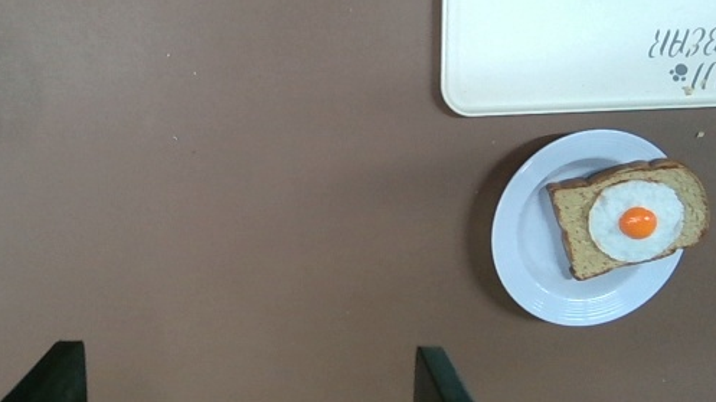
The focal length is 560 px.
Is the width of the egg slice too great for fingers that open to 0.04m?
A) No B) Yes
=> B) Yes
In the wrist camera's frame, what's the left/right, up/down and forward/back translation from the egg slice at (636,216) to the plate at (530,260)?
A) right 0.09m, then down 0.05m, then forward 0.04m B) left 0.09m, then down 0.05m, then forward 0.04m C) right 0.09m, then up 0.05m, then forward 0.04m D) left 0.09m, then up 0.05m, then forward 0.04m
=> B) left 0.09m, then down 0.05m, then forward 0.04m
